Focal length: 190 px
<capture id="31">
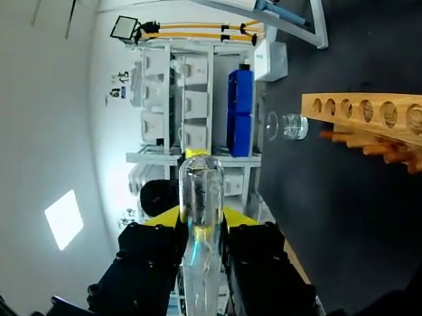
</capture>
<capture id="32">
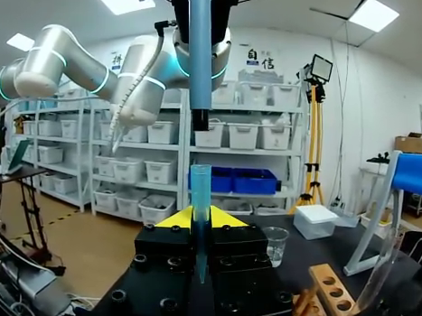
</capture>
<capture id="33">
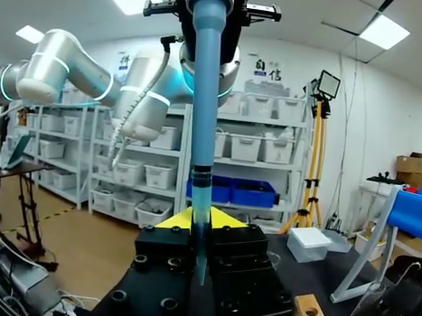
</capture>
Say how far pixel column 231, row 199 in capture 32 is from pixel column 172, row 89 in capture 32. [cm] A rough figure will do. About 141 centimeters
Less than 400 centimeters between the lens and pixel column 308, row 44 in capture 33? Yes
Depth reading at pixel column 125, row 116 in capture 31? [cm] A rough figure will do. About 229 centimeters
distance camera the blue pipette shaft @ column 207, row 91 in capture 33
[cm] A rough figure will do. About 7 centimeters
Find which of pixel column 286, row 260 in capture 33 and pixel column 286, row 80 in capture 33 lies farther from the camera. Pixel column 286, row 80 in capture 33
